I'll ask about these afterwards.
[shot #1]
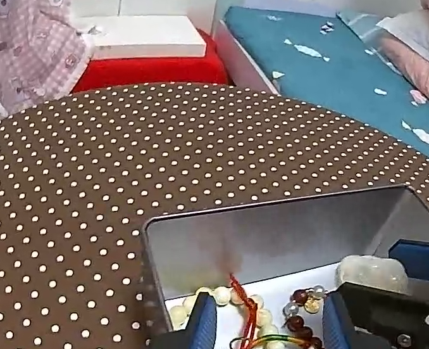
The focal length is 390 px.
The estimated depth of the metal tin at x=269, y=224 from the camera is 173 millimeters.
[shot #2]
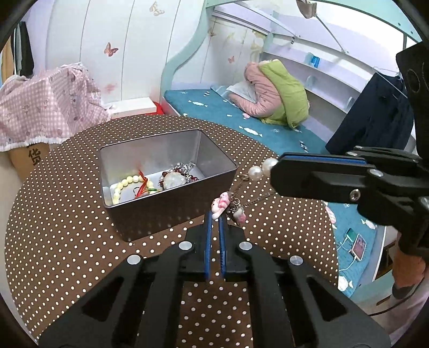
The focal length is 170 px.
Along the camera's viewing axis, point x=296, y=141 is 1136 millimeters out.
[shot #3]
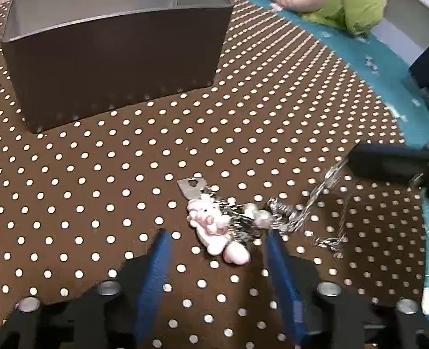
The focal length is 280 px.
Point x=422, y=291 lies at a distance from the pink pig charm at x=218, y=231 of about 154 millimeters.
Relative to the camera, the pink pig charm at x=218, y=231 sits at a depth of 129 millimeters.
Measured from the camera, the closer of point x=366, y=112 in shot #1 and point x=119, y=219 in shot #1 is point x=119, y=219 in shot #1.
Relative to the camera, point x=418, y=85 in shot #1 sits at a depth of 1189 millimeters.
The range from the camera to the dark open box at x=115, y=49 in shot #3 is 136 millimeters.
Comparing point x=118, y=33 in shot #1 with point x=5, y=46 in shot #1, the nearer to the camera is point x=5, y=46 in shot #1.
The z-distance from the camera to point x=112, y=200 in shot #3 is 137 millimeters.
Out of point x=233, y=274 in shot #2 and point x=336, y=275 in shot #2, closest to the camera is point x=233, y=274 in shot #2.
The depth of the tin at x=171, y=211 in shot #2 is 162 millimeters.
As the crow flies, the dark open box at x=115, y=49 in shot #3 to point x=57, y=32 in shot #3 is 37 millimeters.
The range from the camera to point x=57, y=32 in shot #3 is 107 millimeters.
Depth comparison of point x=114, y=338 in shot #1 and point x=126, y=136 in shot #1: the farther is point x=126, y=136 in shot #1.
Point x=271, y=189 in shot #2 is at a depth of 266 millimeters.
